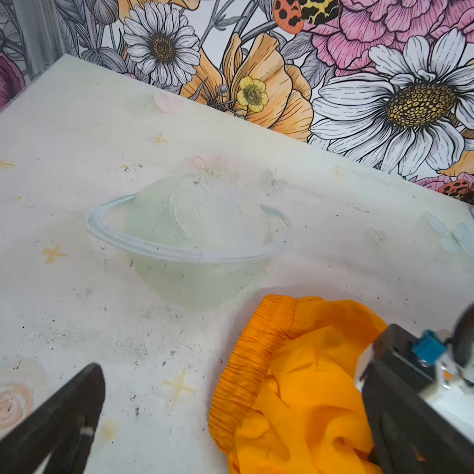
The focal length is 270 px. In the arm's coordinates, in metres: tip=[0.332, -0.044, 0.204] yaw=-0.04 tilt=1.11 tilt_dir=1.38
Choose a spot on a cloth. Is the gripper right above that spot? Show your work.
Cloth: at (288, 422)
Spot straight below the gripper: (174, 414)
Offset right in the picture: about 0.088 m
Offset up in the picture: about -0.006 m
Picture right, in the arm's axes = (cos(yaw), sin(yaw)) = (cos(-0.04), sin(-0.04)) = (0.999, -0.040)
Picture up, in the arm's axes = (-sin(yaw), cos(yaw)) = (0.040, 0.999)
Move = offset right * picture right + offset up * picture up = 0.088 * (0.999, -0.040) + (-0.006) * (0.040, 0.999) = (0.088, -0.010) m
New position = tip + move = (0.332, -0.044) + (0.088, -0.010) = (0.420, -0.054) m
Distance to move = sqrt(0.088^2 + (-0.010)^2) = 0.089 m
Lined up (within 0.02 m)? 0.089 >= 0.02, so no
